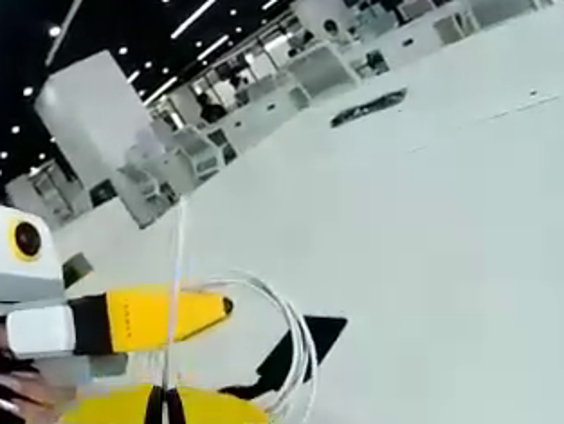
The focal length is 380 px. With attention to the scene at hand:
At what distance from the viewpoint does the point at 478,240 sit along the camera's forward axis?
195mm

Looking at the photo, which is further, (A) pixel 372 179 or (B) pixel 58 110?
(B) pixel 58 110

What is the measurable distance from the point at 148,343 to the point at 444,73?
0.637m

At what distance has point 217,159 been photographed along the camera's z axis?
3.449 m

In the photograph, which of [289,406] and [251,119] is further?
[251,119]

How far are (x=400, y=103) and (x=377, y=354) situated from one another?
1.573 feet

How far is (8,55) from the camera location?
3.152 m

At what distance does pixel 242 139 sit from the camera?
10.230 feet

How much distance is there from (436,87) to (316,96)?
2.085 meters

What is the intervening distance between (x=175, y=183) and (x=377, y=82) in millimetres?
3362

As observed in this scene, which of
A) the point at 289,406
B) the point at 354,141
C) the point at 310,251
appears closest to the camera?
the point at 289,406

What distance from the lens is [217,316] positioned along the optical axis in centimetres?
14.8

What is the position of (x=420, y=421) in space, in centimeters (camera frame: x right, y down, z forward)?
(5.7, 7.3, 11.9)

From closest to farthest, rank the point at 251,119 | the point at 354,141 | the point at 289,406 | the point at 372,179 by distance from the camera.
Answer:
1. the point at 289,406
2. the point at 372,179
3. the point at 354,141
4. the point at 251,119

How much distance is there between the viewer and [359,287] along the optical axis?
0.719ft

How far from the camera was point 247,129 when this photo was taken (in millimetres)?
3015

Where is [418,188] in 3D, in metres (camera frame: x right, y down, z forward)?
(0.110, -0.018, 0.290)

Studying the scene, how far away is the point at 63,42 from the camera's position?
3.853 m

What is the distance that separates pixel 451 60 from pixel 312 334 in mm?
654

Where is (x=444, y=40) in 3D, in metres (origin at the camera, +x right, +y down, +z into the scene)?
(1.021, -0.965, 1.943)

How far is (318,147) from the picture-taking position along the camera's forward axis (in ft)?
1.947

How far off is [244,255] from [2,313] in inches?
9.06
